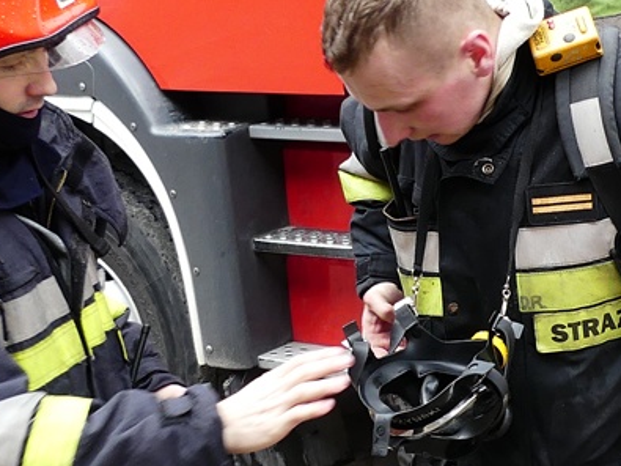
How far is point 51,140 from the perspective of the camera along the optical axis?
2.31 meters

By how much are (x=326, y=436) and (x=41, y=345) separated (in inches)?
115

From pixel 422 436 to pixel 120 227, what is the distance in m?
0.64

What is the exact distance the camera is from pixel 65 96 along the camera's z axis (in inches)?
185

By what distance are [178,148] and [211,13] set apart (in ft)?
1.32

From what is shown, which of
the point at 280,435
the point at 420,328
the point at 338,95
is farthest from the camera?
the point at 338,95

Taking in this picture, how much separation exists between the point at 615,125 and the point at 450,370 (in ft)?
1.41

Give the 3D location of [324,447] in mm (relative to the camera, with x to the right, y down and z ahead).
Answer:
(47, 713, 5018)

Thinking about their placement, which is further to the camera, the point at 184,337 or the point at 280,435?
the point at 184,337

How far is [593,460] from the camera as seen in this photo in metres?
2.29

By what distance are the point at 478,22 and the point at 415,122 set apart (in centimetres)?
17

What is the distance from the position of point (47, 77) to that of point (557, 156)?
75cm

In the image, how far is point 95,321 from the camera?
2.31 meters

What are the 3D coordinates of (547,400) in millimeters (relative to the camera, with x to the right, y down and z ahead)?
(361, 254, 2296)

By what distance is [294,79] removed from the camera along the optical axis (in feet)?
13.9

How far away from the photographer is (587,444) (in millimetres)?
2287

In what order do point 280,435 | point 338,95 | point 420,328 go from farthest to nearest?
point 338,95 > point 420,328 > point 280,435

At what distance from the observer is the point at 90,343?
7.49 ft

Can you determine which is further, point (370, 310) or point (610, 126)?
point (370, 310)

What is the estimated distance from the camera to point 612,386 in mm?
2284

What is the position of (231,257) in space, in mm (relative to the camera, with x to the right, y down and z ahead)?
(-231, 72, 4449)

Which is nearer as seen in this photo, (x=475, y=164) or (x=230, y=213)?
(x=475, y=164)

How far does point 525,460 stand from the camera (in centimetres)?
232
